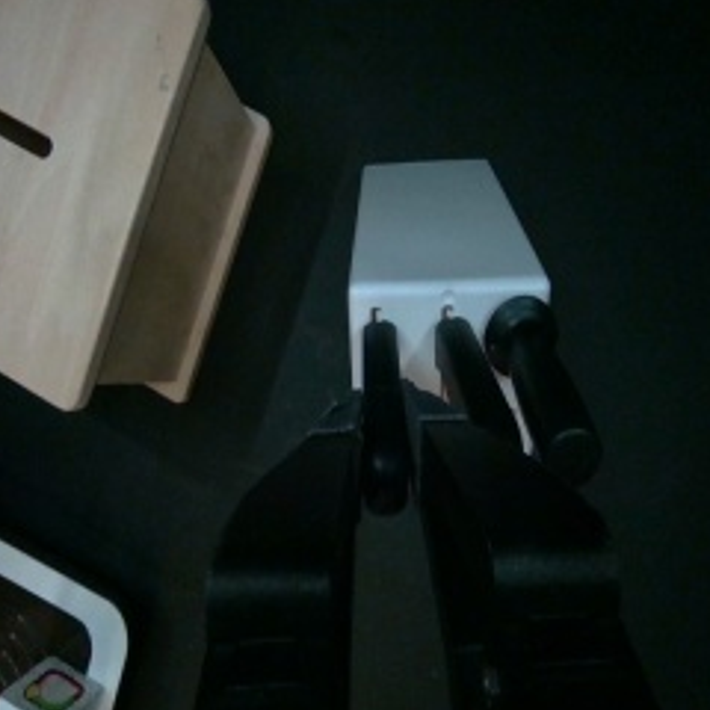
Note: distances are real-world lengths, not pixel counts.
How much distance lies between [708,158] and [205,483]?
362 millimetres

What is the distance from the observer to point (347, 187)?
0.31m

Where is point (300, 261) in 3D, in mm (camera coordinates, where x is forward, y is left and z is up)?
(313, 37, 47)

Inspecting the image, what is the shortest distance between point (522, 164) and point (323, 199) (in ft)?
0.43

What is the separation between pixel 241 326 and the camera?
315 millimetres

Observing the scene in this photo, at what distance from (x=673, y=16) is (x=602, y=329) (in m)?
0.16

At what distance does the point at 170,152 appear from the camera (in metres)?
0.23

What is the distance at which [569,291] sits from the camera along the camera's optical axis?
0.29 metres

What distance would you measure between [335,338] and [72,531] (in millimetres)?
207

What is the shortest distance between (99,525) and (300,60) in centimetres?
27.6

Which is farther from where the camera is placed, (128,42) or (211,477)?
(211,477)

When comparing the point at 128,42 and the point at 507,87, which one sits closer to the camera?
the point at 128,42

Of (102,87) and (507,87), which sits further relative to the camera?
(507,87)

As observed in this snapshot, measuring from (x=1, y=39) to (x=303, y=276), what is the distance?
175 mm

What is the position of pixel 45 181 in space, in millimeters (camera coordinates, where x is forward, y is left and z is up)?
(205, 136, 57)

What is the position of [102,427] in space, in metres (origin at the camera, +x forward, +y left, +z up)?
(0.320, 0.174, -0.037)

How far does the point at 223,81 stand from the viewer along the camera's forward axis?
250 mm

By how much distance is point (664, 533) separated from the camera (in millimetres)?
282

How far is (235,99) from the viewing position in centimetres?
26.6

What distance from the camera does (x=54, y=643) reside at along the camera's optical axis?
0.28m

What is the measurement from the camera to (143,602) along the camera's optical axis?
31.2 centimetres
